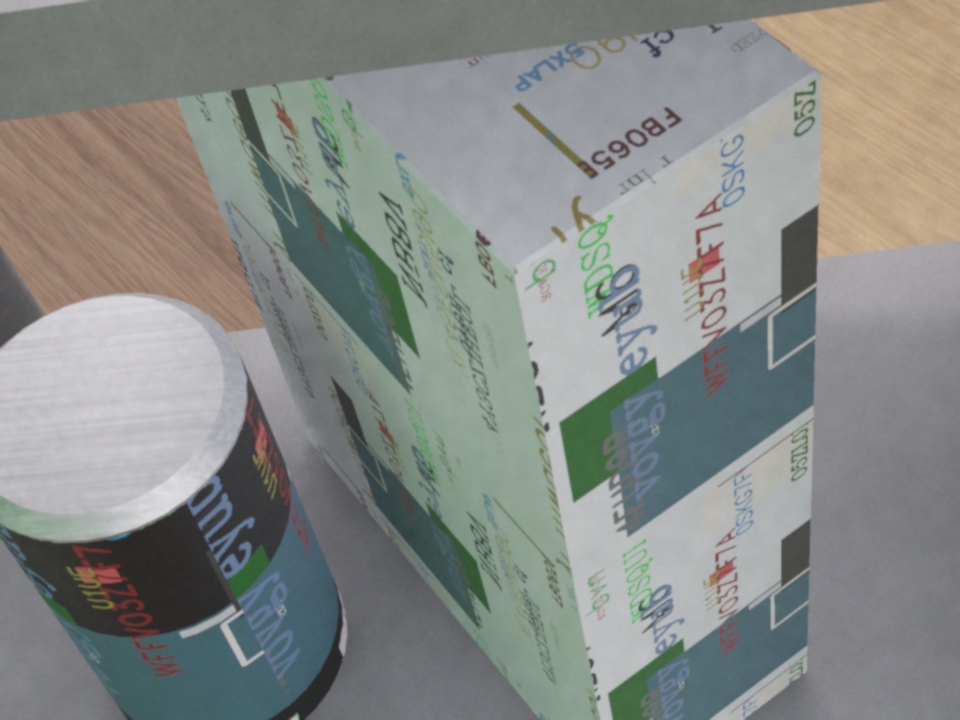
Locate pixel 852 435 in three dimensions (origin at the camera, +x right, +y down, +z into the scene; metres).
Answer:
(0.105, 0.021, 0.503)

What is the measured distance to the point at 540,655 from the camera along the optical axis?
1.370ft

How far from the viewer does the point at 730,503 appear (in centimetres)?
37.0

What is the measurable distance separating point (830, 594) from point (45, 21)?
1.058 feet

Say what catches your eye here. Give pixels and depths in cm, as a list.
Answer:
- can (163, 514): 37.7 cm

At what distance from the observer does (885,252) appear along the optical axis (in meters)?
0.54

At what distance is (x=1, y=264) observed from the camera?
32.89 inches

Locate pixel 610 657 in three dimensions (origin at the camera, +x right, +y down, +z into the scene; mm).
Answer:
(28, 64, 383)

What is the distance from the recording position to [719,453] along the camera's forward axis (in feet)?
1.16

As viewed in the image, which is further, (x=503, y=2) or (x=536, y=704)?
(x=536, y=704)

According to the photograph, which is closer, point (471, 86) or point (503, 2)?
point (503, 2)

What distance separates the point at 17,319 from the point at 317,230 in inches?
18.48

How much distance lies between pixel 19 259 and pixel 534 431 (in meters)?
0.76

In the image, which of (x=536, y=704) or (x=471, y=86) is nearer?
(x=471, y=86)

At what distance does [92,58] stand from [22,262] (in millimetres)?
831

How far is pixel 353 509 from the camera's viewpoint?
1.678 ft

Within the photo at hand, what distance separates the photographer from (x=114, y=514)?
37.5 centimetres

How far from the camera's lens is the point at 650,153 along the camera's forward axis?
0.925 feet
